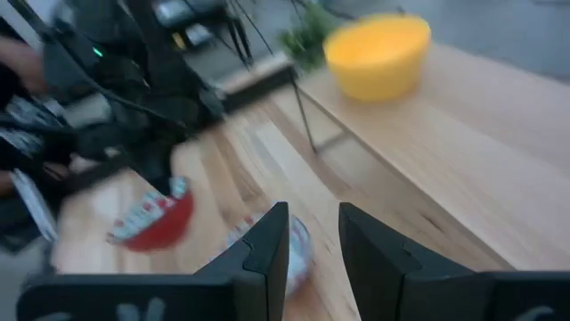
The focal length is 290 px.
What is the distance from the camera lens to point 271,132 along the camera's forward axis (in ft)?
2.026

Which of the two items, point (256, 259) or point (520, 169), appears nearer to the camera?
point (256, 259)

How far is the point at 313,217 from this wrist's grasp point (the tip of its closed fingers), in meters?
0.340

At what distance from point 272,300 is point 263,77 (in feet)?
2.476

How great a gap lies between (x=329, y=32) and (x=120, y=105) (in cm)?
44.3

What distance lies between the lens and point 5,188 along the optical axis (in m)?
0.601

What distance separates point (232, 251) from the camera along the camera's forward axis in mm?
68

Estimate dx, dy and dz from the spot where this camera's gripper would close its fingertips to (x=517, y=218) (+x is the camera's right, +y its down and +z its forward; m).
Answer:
(0.163, 0.023, 0.105)

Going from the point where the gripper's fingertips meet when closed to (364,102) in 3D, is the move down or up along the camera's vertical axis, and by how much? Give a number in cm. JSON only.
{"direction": "up", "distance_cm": 9.3}

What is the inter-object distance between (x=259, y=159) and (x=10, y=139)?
48.6cm

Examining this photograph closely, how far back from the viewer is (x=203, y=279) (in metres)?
0.036

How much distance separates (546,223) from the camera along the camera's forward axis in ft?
0.674

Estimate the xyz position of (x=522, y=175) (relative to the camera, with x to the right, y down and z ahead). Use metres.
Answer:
(0.195, 0.011, 0.236)

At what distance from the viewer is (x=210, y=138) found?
0.663m

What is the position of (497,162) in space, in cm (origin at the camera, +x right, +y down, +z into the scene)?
(18.4, 0.0, 25.0)

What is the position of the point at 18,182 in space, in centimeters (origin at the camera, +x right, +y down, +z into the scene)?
(-54.1, 4.1, 57.7)

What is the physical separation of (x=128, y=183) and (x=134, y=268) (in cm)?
23.2

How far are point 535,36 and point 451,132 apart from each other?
234.2cm

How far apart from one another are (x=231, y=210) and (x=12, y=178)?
468 mm

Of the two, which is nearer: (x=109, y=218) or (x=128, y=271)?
(x=128, y=271)

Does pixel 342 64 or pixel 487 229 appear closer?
pixel 487 229

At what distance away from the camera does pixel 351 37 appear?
1.247 feet

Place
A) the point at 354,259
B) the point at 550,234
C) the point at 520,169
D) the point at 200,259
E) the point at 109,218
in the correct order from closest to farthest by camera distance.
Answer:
1. the point at 354,259
2. the point at 550,234
3. the point at 520,169
4. the point at 200,259
5. the point at 109,218

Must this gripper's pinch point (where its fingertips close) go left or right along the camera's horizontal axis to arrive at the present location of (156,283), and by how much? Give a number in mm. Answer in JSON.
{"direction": "left", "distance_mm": 27}

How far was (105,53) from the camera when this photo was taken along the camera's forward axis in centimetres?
34.6

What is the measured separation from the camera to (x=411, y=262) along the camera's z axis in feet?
0.203

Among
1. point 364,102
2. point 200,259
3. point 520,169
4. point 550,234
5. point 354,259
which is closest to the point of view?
point 354,259
